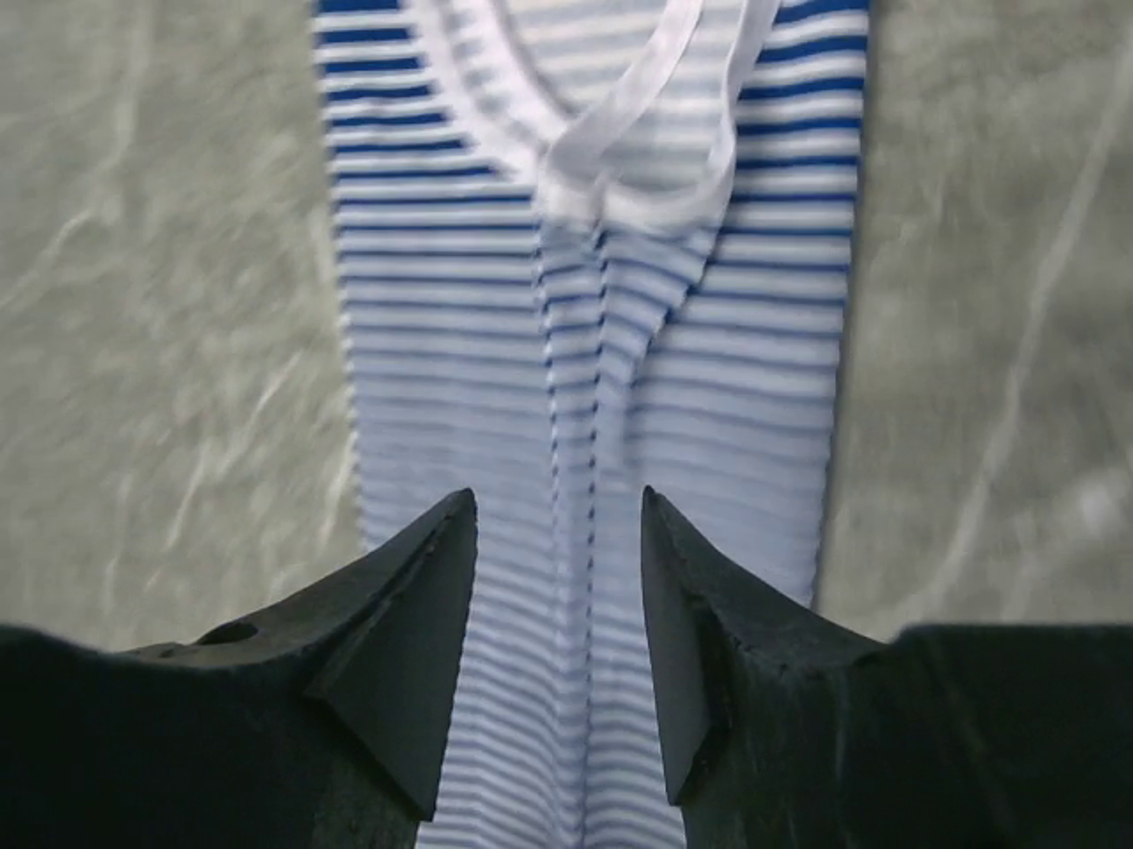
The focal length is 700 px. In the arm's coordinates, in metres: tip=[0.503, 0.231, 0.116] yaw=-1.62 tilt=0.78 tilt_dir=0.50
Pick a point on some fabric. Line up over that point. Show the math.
Fabric: at (595, 193)
Spot straight below the gripper: (702, 416)
Error right in the picture ≈ -0.038 m
Error up in the picture ≈ 0.073 m
Picture right, in the arm's axes = (cos(yaw), sin(yaw)) = (cos(-1.62), sin(-1.62)) = (-0.049, -0.999)
Picture up, in the arm's axes = (-sin(yaw), cos(yaw)) = (0.999, -0.049)
Move = error right × picture right + error up × picture up = -0.038 × (-0.049, -0.999) + 0.073 × (0.999, -0.049) = (0.075, 0.034) m
Goal = tip + move = (0.503, 0.231) + (0.075, 0.034) = (0.578, 0.265) m
Distance to move = √(0.075² + 0.034²) = 0.082 m
Lined up to begin with (within 0.02 m)? 0.082 ≥ 0.02, so no
